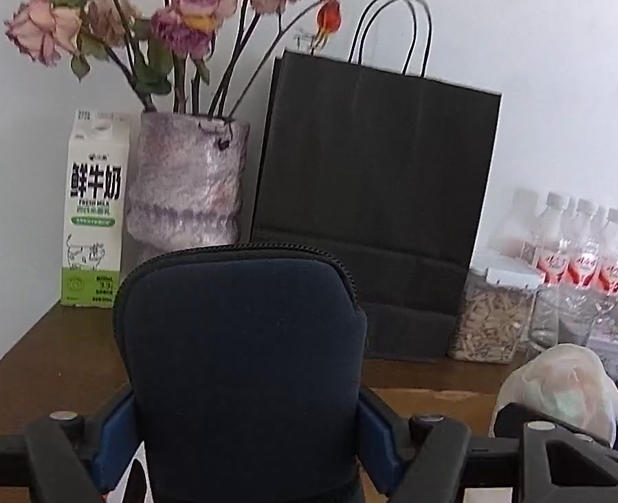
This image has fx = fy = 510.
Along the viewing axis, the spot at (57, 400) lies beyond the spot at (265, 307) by 10.7 inches.
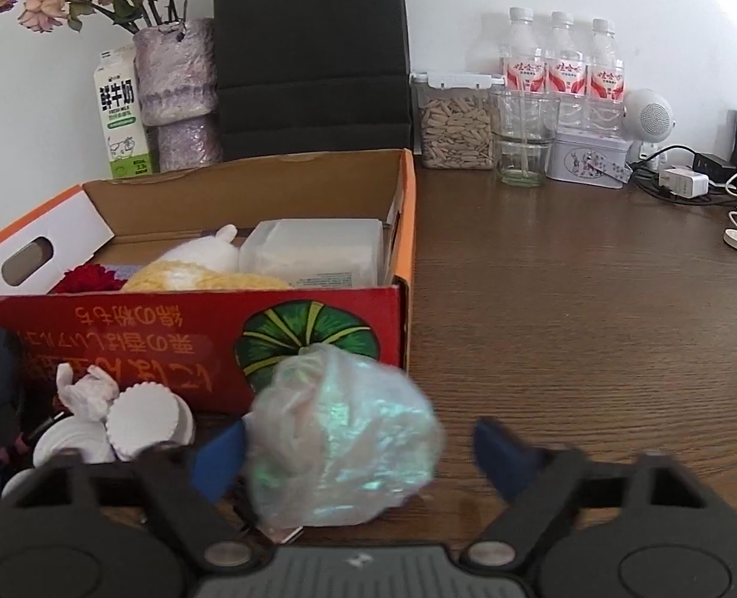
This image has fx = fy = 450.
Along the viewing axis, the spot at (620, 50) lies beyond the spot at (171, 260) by 11.7 inches.
